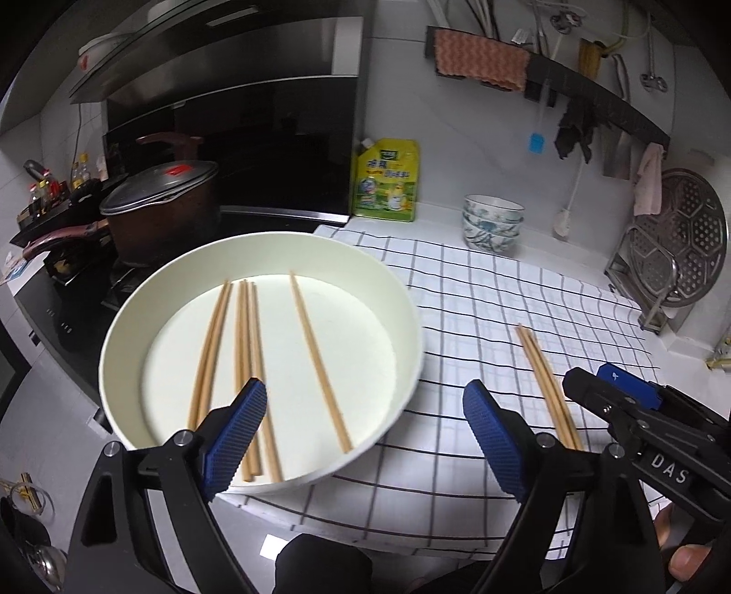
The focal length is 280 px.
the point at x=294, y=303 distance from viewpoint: 309 millimetres
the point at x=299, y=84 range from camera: 386 millimetres
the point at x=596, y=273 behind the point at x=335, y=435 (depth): 320 millimetres
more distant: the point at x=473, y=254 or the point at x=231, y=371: the point at x=473, y=254
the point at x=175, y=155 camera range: 313 millimetres
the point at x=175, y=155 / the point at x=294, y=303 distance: 314 millimetres
